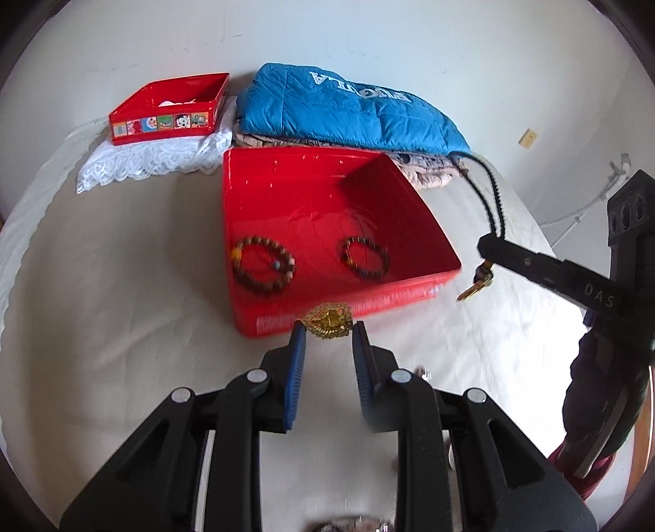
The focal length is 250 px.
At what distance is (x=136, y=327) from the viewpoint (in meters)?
0.199

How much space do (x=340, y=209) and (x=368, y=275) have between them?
116 millimetres

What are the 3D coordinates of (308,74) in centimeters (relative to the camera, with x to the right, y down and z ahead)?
(-4.0, -38.4, 38.6)

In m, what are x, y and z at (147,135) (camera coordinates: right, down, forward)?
(-0.337, -0.249, 0.326)

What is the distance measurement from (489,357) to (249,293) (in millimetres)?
322

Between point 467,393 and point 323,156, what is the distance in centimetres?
35.2

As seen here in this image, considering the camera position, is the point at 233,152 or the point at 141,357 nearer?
the point at 141,357

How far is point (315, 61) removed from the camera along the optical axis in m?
0.471

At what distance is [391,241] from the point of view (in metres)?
0.354

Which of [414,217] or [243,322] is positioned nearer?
[243,322]

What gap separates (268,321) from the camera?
20.5 centimetres

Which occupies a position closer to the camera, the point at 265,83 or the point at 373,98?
the point at 265,83

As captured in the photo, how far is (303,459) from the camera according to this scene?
0.177 metres

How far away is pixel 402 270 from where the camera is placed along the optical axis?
326mm

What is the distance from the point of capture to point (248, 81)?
48.2 cm

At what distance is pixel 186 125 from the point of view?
1.130 ft

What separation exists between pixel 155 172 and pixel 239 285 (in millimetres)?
261

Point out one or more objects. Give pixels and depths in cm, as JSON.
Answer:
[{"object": "folded blue jacket", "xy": [348, 108], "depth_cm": 37.5}, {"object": "smaller red tin", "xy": [168, 108], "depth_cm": 30.4}, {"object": "gold filigree ornament", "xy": [330, 319], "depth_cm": 12.9}]
